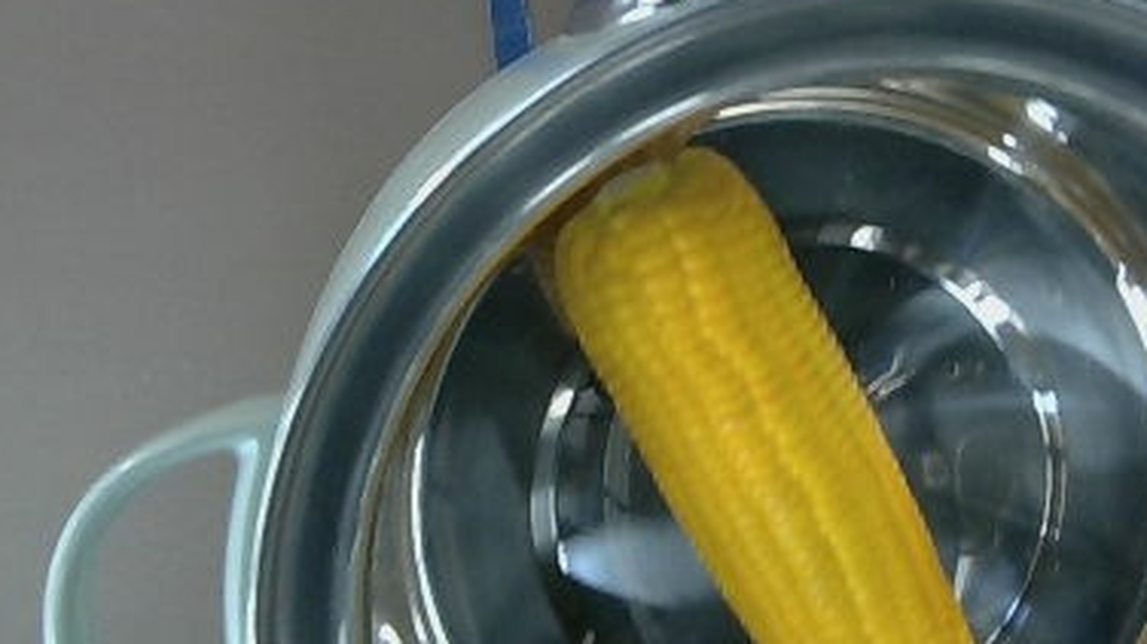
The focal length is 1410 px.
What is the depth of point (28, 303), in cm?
35.4
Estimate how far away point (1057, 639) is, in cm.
34.4
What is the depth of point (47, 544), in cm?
35.9
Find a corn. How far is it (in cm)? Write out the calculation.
Location: (690, 309)
Edge pixels: (713, 575), (901, 473)
Span in the image = sqrt((901 - 713)^2 + (575 - 473)^2) = 214 px
Actual span ≈ 4.5 cm
Depth = focal length * actual span / span in the image = 1410 * 4.5 / 214 = 29.6 cm
